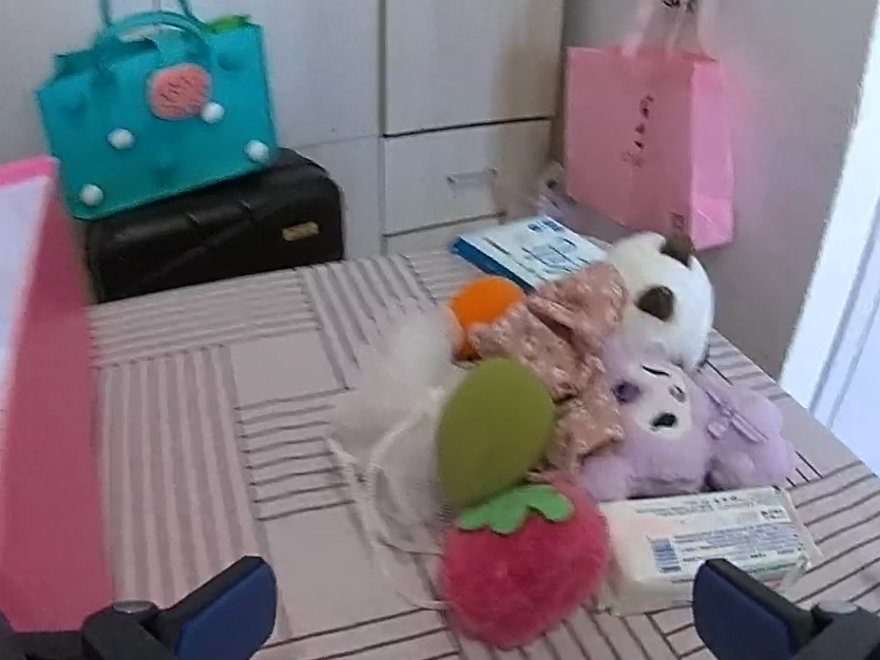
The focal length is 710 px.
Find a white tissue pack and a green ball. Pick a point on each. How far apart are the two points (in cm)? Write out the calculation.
White tissue pack: pixel (661, 537), depth ≈ 25.2 cm
Green ball: pixel (498, 417), depth ≈ 24.8 cm
Difference across the image ≈ 7.5 cm
Depth difference = 25.2 − 24.8 = 0.4 cm
Distance = √(difference across the image² + depth difference²) = √(7.5² + 0.4²) = 7.5 cm
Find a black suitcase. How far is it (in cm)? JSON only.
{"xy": [281, 216], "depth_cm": 88.1}
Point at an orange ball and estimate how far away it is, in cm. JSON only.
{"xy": [476, 293], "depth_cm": 36.4}
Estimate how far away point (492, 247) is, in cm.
44.6
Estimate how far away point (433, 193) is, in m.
1.235
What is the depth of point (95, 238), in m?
0.794
